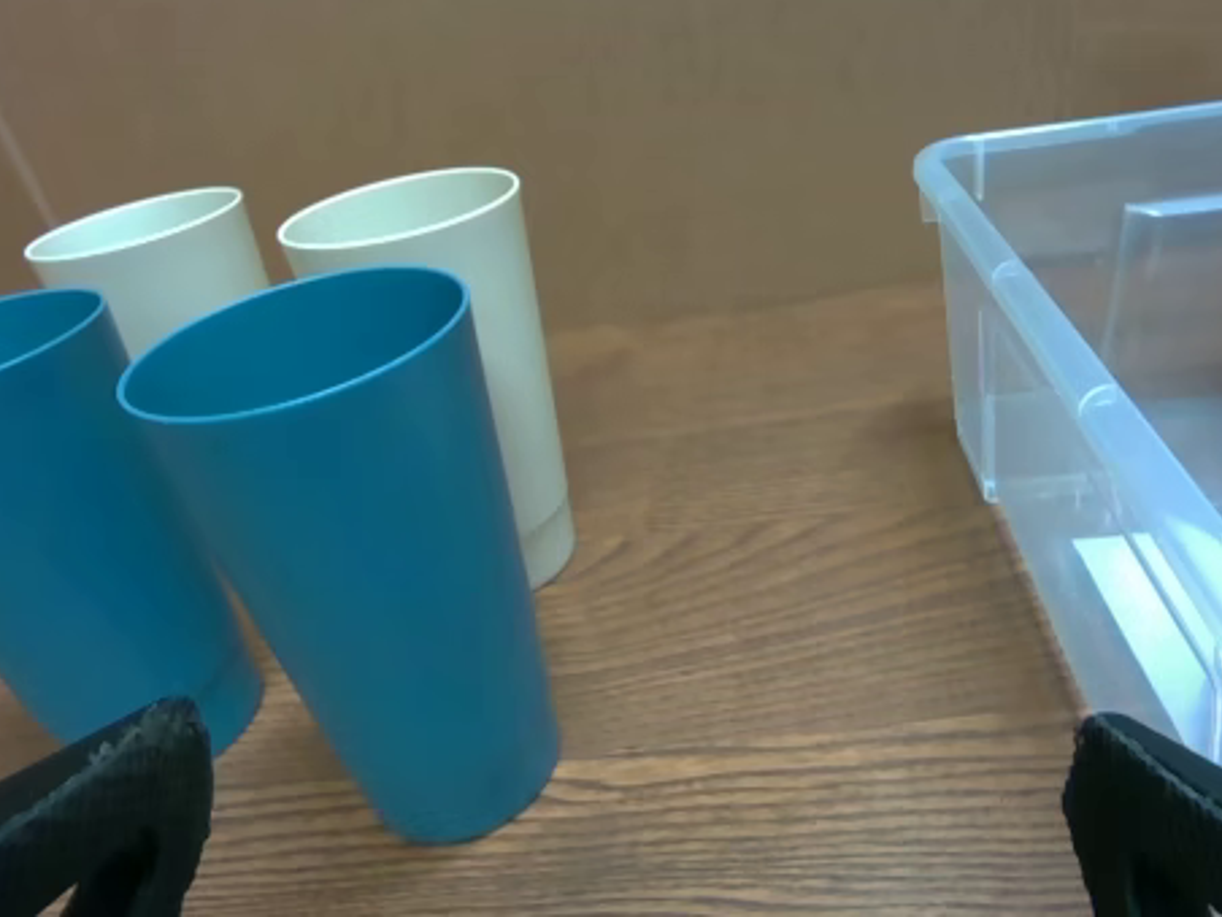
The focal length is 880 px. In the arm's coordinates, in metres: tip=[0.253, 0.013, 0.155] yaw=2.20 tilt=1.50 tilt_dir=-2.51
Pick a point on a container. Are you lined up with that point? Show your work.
Container: at (1120, 223)
Where the gripper would land if lowered straight down: below the picture
Offset right in the picture ≈ 0.201 m
Offset up in the picture ≈ 0.312 m
Picture right, in the arm's axes = (cos(yaw), sin(yaw)) = (cos(2.20), sin(2.20)) = (-0.589, 0.808)
Picture up, in the arm's axes = (-sin(yaw), cos(yaw)) = (-0.808, -0.589)
Move = offset right × picture right + offset up × picture up = 0.201 × (-0.589, 0.808) + 0.312 × (-0.808, -0.589) = (-0.370, -0.021) m
Goal = tip + move = (0.253, 0.013) + (-0.370, -0.021) = (-0.117, -0.008) m
Distance to move = √((-0.370)² + (-0.021)²) = 0.371 m
Lined up (within 0.02 m)? 0.371 ≥ 0.02, so no
